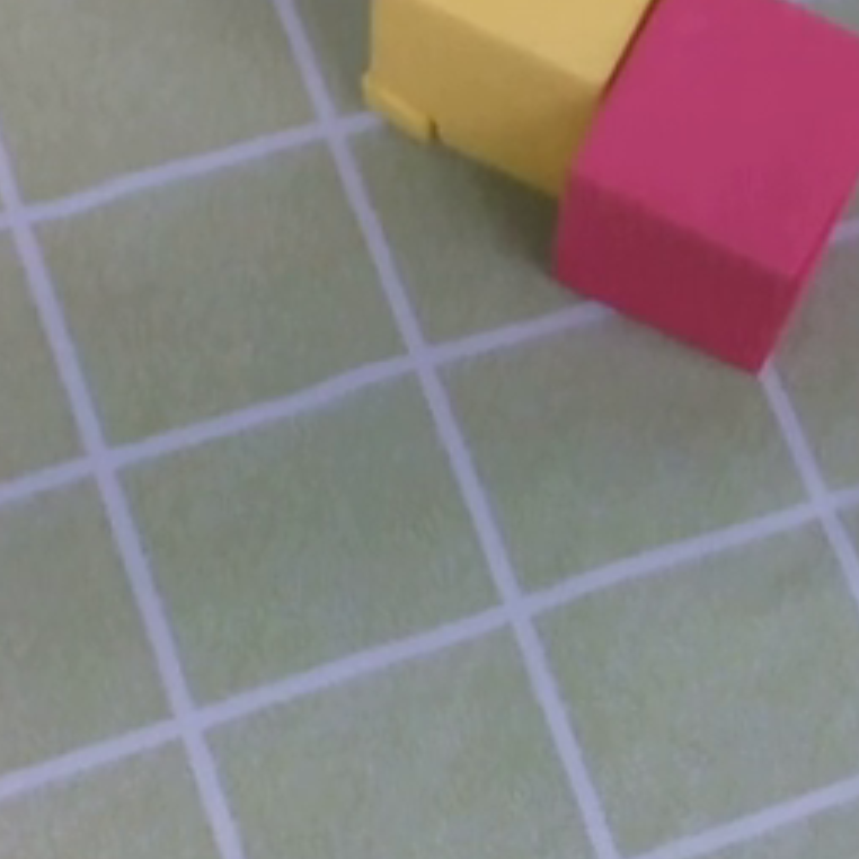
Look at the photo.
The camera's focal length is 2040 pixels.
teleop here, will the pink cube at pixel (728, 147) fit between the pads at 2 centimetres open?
no
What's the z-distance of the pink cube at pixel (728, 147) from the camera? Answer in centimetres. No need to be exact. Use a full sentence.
Along the camera's viewing axis, the pink cube at pixel (728, 147) is 28 centimetres out.
